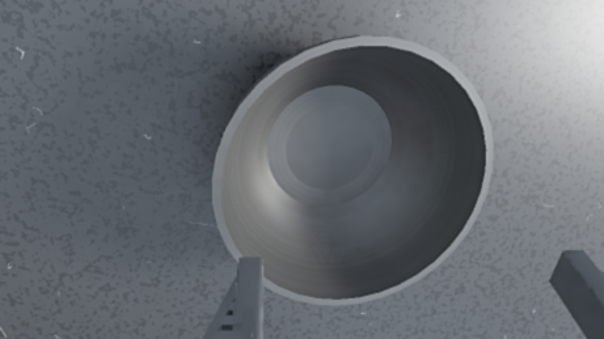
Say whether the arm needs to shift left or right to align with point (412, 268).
In the photo, point (412, 268) is found to the right of the gripper.
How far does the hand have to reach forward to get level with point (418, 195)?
The forward distance from the fingertips along the approach axis to point (418, 195) is 7.5 cm.
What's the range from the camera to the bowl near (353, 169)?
The depth of the bowl near (353, 169) is 21.3 cm.
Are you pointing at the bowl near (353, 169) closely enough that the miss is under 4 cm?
Yep.
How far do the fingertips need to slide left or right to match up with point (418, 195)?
Compared with the fingertips, point (418, 195) sits off to the side by 2.7 cm right.
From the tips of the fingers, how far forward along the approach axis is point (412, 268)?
Ignoring sideways offset, point (412, 268) is ahead of the fingertips along the tool axis by 4.7 cm.
